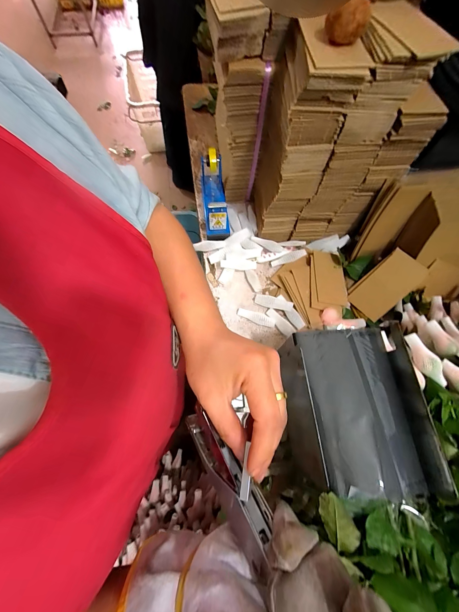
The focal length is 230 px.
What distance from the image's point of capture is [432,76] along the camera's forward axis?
1.093ft

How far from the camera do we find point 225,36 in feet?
1.225

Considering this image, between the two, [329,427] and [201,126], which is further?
[201,126]

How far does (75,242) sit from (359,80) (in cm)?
42.6

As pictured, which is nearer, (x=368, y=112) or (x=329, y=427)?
(x=329, y=427)

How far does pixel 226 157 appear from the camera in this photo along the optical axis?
1.868ft

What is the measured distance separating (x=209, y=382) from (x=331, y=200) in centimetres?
49.7

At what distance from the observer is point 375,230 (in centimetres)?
52.2

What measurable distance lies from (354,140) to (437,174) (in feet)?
0.641

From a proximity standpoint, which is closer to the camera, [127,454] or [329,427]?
[127,454]

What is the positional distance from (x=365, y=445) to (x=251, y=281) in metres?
0.390

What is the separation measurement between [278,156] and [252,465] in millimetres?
495

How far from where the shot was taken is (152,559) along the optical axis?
16.6 cm

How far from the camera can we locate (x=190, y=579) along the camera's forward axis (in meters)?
0.148

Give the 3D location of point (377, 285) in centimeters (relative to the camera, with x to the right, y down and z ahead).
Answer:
(34.4, -4.7, 53.7)

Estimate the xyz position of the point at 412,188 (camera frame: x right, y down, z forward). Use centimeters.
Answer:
(35.5, -22.9, 44.9)

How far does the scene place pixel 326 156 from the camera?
1.369 feet

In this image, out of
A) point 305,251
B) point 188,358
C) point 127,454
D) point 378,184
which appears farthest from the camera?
point 305,251

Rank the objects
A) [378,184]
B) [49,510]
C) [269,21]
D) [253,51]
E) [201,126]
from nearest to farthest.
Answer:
[49,510] < [269,21] < [253,51] < [378,184] < [201,126]

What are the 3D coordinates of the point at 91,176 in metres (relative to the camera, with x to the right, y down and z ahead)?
(-0.104, -0.097, 0.174)

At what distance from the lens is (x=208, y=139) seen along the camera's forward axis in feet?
2.675

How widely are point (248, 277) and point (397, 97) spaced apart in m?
0.394

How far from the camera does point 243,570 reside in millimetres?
150
